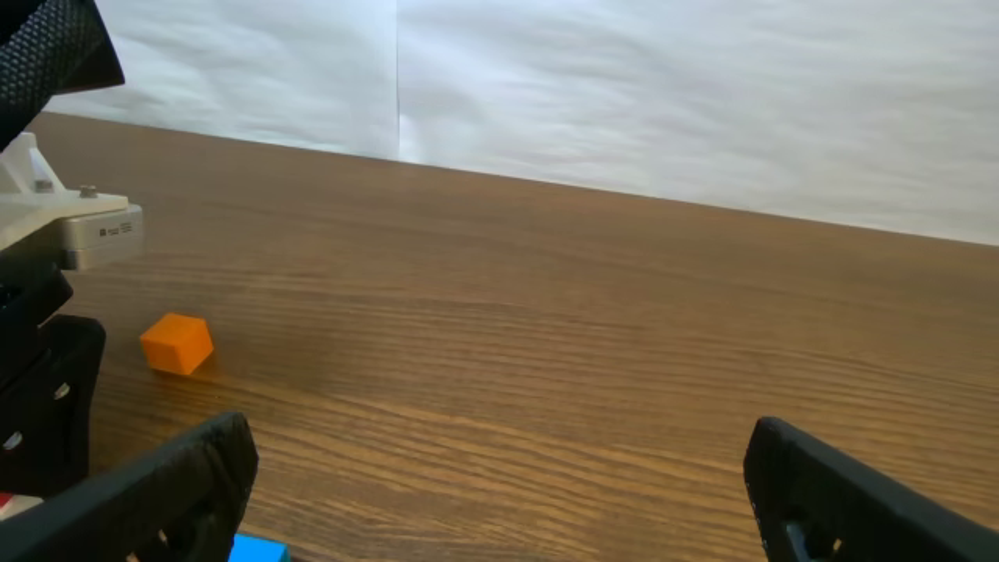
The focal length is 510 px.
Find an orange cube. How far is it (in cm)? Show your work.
Pixel: (177, 344)
Opposite edges: (170, 374), (182, 316)
Span in the image = √((182 - 170)² + (374 - 316)²) = 59 px
True span ≈ 3.8 cm
Depth = focal length × true span / span in the image = 510 × 3.8 / 59 = 32.8 cm
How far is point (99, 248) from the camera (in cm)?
22.5
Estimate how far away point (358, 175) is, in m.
0.603
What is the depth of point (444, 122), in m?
0.615
